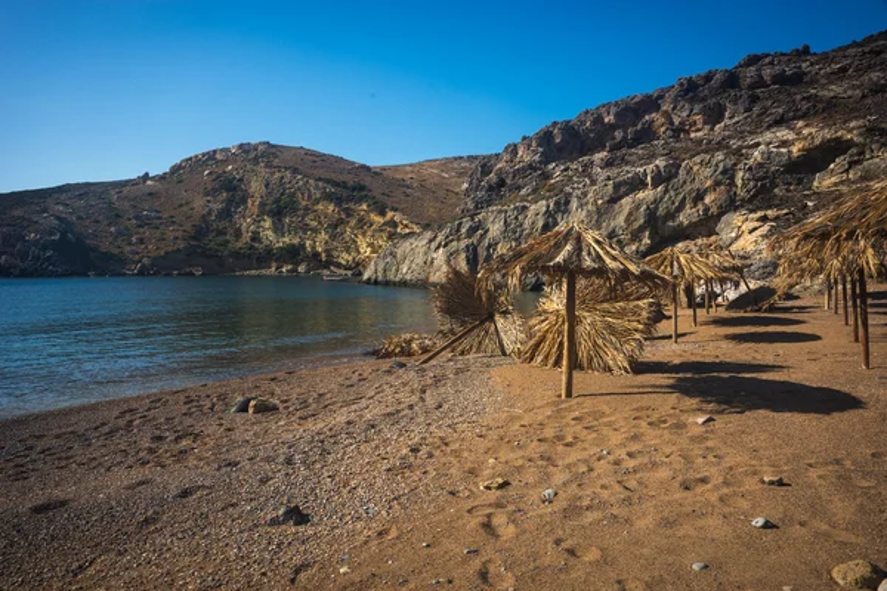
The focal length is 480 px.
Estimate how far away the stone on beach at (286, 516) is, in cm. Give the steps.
Edges: (267, 520), (310, 519)
Actual size ≈ 39.6 cm
Apparent size = √((310 - 267)² + (520 - 519)²) = 43 px
Depth = focal length · actual size / apparent size = 480 · 39.6 / 43 = 442.0 cm
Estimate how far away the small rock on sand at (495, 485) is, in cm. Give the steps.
Edges: (480, 488), (509, 481)
Actual size ≈ 31.1 cm
Apparent size = √((509 - 480)² + (488 - 481)²) = 30 px
Depth = focal length · actual size / apparent size = 480 · 31.1 / 30 = 497.6 cm
